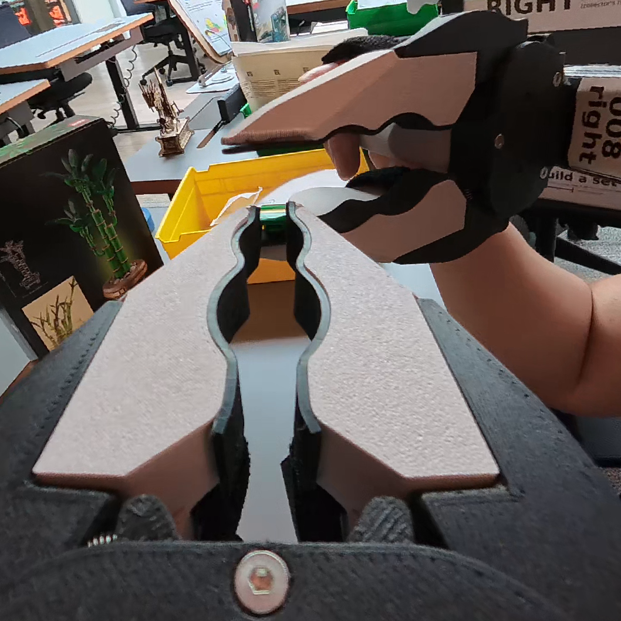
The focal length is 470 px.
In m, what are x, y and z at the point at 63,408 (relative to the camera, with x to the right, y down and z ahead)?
(-0.039, 0.015, 0.074)

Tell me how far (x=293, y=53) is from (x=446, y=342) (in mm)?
817

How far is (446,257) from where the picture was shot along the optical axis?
207mm

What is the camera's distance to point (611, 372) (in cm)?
39.2

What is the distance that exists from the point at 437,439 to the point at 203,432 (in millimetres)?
34

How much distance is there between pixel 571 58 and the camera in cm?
51.3

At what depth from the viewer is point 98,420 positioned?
0.07m

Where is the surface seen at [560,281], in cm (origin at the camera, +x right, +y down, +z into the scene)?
(19.2, -2.7, 38.2)

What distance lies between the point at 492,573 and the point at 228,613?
2.8 cm

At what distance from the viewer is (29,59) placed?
209.8 centimetres

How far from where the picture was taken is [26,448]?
0.07 metres

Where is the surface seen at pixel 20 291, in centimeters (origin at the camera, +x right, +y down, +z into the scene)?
(-31.0, -2.3, 48.2)

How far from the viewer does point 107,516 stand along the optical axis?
0.206 feet

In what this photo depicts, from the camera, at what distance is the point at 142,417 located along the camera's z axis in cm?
7.3

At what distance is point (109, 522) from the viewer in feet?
0.21

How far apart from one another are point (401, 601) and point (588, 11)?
60.7cm
